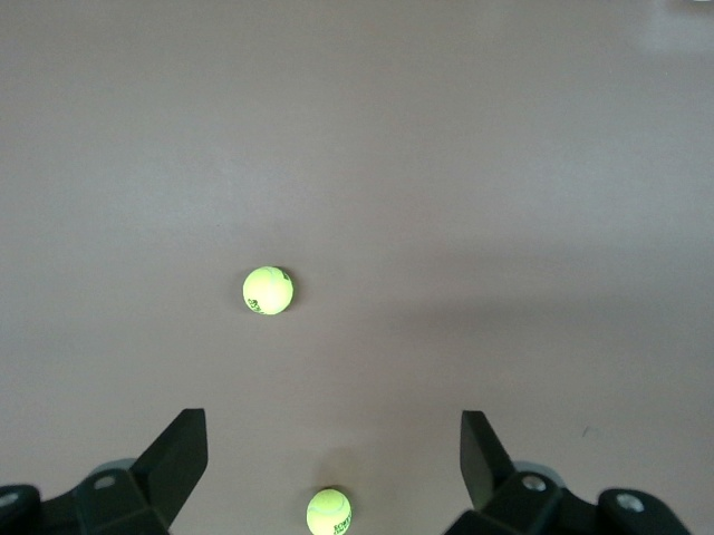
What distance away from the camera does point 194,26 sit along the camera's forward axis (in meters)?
0.602

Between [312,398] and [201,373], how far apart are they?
17.5 cm

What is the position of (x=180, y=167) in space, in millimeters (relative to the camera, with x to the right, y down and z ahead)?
(-261, -152, 624)

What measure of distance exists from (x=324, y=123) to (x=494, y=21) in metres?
0.283

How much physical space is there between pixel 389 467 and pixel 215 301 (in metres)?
0.379

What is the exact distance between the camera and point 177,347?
656 mm

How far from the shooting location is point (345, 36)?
0.609 m

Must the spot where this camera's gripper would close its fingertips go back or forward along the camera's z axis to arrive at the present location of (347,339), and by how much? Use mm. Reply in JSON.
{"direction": "forward", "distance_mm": 497}

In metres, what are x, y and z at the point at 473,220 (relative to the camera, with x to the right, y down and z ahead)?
(0.169, -0.078, 0.644)

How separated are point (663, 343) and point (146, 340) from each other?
0.802 m

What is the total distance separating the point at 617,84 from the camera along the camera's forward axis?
62.7cm

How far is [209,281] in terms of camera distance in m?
0.645

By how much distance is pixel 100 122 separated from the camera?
24.16 inches

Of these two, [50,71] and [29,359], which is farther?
[29,359]

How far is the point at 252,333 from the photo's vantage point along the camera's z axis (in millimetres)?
656

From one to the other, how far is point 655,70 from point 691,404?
20.49 inches

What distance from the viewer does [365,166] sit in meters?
0.631

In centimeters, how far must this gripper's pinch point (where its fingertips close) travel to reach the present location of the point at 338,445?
55.9

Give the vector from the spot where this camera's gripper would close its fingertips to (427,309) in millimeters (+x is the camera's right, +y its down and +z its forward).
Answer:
(113, -6, 495)

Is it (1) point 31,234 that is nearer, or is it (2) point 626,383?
(1) point 31,234

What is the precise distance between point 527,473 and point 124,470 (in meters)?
0.108

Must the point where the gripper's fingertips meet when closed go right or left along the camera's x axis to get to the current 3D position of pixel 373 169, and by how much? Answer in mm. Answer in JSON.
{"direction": "right", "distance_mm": 29}

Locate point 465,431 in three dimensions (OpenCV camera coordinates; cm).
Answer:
(4.0, 6.1, 16.5)

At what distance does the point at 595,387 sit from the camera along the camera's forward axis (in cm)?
68.1
